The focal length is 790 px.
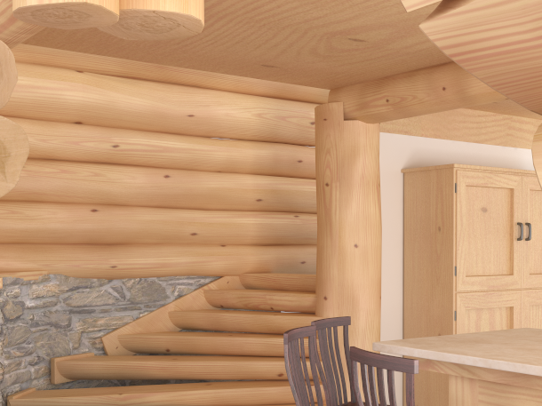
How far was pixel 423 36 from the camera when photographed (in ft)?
16.8

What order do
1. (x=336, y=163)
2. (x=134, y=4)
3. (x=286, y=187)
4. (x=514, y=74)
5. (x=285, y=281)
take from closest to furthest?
(x=514, y=74) → (x=134, y=4) → (x=336, y=163) → (x=285, y=281) → (x=286, y=187)

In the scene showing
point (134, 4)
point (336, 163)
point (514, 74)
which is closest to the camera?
point (514, 74)

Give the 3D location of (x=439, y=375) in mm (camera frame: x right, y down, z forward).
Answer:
(1446, 1482, 6752)

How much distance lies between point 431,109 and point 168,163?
8.00 ft

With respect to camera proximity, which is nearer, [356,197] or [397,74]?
[397,74]

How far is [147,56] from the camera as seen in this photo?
18.2 feet

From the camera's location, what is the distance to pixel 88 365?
20.9 ft

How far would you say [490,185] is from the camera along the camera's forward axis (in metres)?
6.99

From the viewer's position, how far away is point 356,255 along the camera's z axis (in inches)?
260

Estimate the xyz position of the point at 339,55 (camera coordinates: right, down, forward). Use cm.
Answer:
(48, -102, 559)

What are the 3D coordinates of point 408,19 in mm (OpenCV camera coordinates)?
(799, -1070, 4725)

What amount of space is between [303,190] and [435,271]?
175cm

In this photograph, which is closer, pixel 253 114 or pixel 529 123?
pixel 253 114

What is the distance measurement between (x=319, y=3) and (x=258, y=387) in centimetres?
323

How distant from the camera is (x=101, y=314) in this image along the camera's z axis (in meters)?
6.80

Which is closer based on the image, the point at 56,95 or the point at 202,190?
the point at 56,95

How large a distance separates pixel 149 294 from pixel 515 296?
130 inches

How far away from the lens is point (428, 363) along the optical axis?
3538mm

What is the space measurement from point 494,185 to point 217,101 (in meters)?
2.61

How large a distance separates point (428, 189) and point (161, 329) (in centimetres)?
269

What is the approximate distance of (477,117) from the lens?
7.85 meters

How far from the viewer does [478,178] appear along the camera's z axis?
22.6 ft
